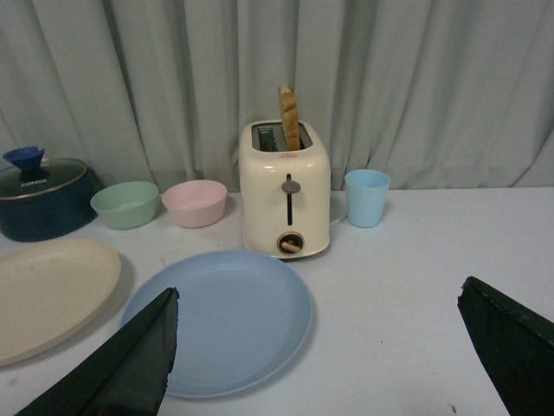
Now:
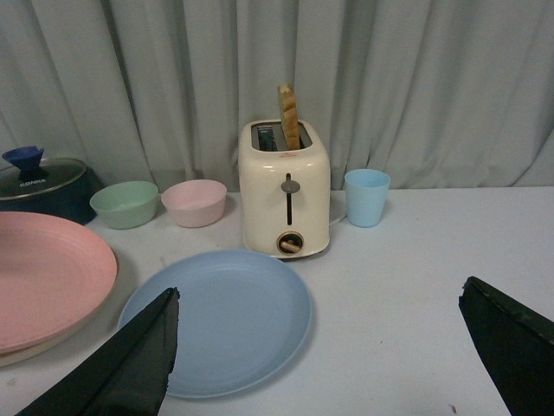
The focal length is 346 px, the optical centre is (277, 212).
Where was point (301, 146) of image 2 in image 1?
[302, 146]
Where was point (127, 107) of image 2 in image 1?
[128, 107]
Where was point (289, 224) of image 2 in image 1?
[289, 225]
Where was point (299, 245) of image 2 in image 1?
[300, 246]
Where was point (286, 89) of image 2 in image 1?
[287, 90]
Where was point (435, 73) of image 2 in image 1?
[435, 73]
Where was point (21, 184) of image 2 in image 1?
[22, 184]
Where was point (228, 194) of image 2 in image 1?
[228, 194]
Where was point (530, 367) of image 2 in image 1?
on the gripper
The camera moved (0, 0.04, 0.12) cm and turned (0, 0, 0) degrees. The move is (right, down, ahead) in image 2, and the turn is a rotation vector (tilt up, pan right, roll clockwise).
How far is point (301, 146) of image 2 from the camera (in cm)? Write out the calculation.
Same point in image 1: (302, 146)
Lens distortion: small
With the camera's turn undone = (302, 146) rotated by (0, 0, 0) degrees = (302, 146)
Parallax in x = 302 - 301 = 1 px, too small to triangulate
Depth ≈ 51.7 cm
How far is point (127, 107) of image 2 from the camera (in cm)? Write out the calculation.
Same point in image 1: (128, 107)
Lens distortion: small
With the camera's turn undone = (128, 107) rotated by (0, 0, 0) degrees = (128, 107)
Parallax in x = 128 - 127 = 1 px, too small to triangulate
Depth ≈ 61.5 cm
